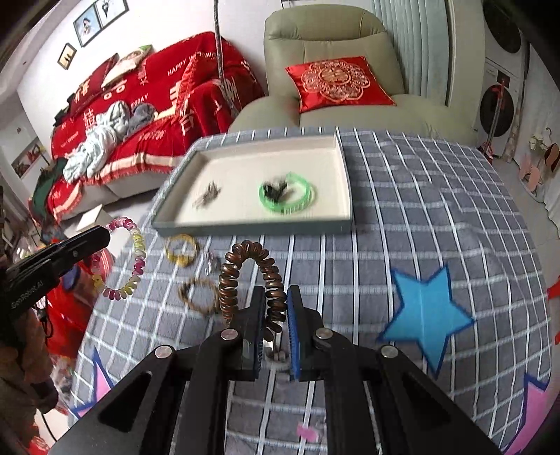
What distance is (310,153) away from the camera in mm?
382

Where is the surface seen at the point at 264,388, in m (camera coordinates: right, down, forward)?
(-0.010, 0.148, 0.176)

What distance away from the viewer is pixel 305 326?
0.079m

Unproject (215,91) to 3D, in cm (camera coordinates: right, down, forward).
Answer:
(-25.9, -64.4, 75.7)

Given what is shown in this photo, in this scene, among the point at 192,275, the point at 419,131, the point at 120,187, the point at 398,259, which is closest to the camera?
the point at 398,259

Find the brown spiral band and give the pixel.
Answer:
[245,277]

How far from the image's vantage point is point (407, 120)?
586 mm

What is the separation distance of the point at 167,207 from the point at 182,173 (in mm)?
85

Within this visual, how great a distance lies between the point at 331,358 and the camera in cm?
6.0

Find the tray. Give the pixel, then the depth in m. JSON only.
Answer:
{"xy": [252, 226], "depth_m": 0.267}

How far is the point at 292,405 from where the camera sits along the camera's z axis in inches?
6.34

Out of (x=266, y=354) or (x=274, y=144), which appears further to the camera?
(x=274, y=144)

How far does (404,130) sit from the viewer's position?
1.849 feet

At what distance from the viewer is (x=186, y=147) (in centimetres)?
86.3

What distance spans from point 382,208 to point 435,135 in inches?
22.89

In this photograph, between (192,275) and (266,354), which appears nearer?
(266,354)

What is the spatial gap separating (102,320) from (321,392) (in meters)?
0.340

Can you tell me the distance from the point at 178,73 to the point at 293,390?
1.752 m

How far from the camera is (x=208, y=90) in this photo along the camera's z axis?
2.449ft
